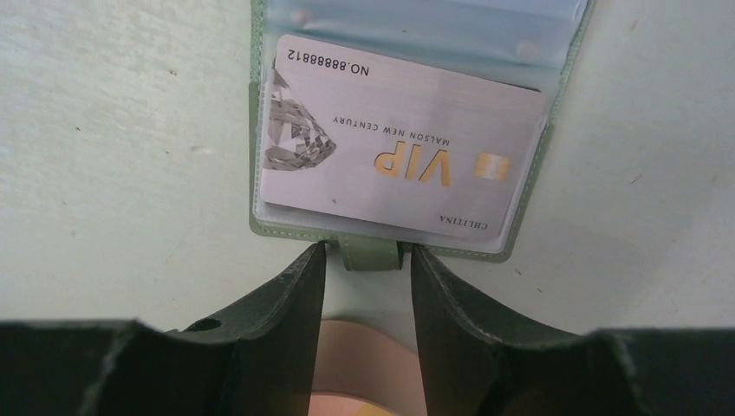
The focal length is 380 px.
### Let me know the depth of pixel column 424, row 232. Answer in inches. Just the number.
5.5

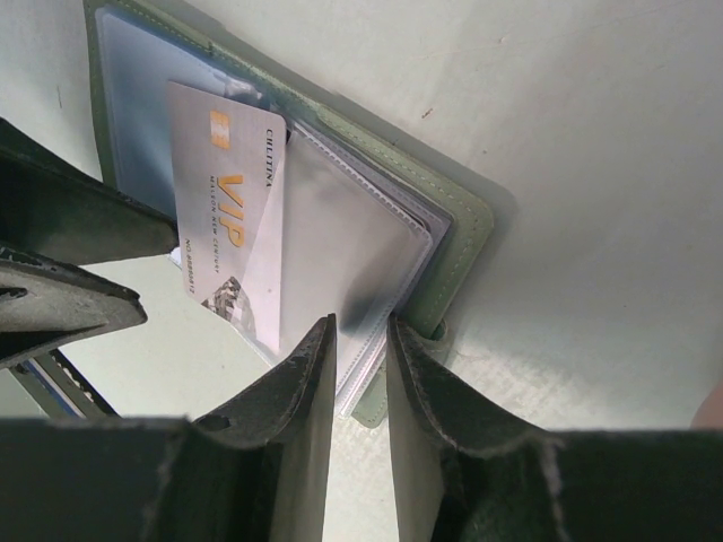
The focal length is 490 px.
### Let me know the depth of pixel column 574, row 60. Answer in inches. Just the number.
3.8

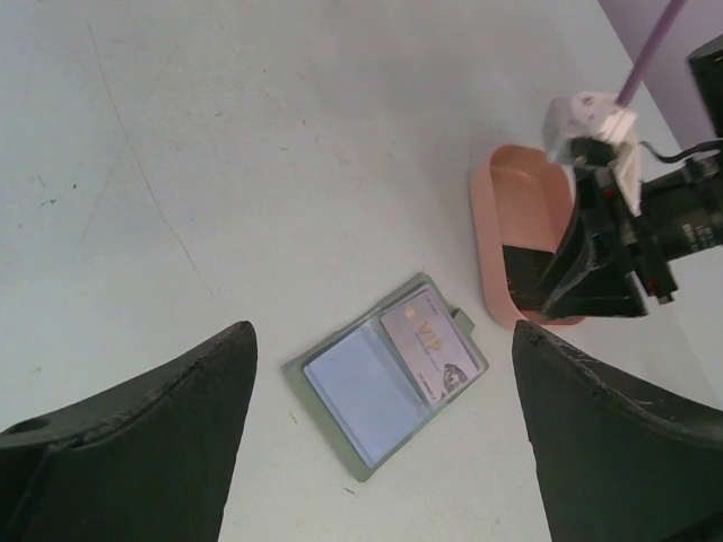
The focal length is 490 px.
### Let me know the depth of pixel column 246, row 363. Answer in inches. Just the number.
5.5

